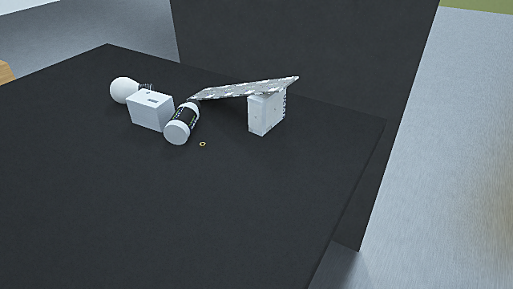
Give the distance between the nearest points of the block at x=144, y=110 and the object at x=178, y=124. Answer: About 0.7 cm
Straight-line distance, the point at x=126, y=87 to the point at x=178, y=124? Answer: About 18.2 cm
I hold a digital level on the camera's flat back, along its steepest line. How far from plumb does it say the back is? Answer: About 38°
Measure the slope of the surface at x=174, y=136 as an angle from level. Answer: About 90°
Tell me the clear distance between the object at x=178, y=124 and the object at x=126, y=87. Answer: About 8.4 cm
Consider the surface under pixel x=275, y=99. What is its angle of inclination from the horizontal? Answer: About 89°
